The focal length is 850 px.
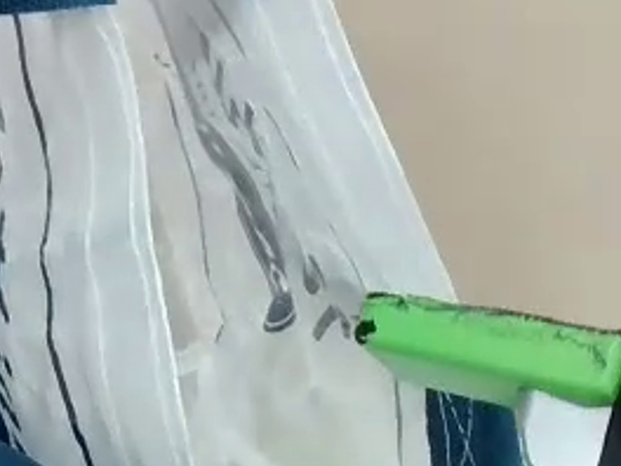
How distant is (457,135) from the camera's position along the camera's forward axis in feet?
1.788

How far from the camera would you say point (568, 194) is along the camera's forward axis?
0.612 metres

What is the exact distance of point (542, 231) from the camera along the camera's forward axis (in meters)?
0.599

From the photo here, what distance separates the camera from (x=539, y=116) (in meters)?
0.589

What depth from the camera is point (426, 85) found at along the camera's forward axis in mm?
529

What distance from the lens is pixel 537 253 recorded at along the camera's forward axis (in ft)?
1.964

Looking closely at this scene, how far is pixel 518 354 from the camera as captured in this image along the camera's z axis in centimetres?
10.9

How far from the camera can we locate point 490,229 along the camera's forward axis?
22.41 inches

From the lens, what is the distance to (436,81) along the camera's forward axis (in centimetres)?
53.3
